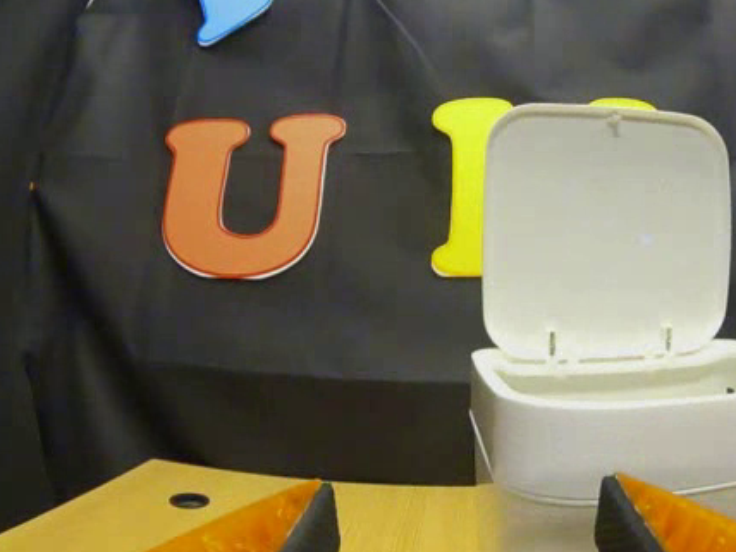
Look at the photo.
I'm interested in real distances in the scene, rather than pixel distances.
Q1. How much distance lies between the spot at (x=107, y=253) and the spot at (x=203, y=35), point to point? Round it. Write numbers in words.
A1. forty-seven centimetres

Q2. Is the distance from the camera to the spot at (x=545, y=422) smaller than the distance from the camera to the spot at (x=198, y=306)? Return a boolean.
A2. true

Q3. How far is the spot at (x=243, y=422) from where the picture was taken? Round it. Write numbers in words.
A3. seventy-eight centimetres

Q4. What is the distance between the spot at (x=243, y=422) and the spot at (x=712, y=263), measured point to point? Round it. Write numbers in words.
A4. sixty-seven centimetres

